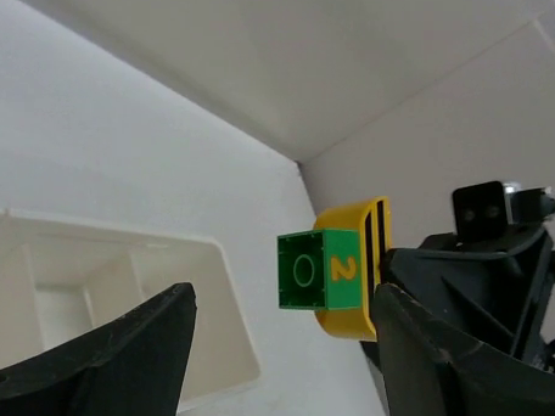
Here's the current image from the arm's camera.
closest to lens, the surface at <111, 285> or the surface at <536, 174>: The surface at <111, 285>.
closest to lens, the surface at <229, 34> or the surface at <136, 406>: The surface at <136, 406>.
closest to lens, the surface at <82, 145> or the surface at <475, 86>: The surface at <82, 145>.
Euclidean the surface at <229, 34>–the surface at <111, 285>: 16.8 in.
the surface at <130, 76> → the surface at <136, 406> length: 24.2 in.
